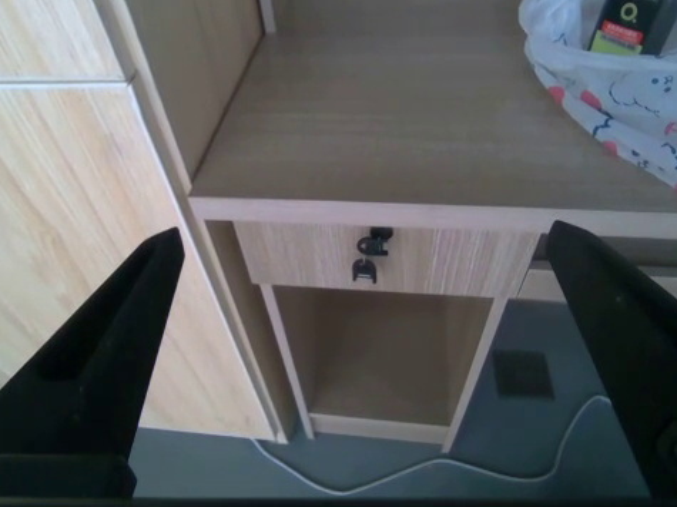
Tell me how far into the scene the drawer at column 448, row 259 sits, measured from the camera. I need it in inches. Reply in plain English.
Its depth is about 17 inches.

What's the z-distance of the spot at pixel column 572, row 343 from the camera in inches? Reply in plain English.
Around 40 inches.

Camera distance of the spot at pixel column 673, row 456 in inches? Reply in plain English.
It's about 3 inches away.

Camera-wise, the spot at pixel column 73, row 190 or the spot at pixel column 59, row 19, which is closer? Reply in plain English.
It's the spot at pixel column 59, row 19.

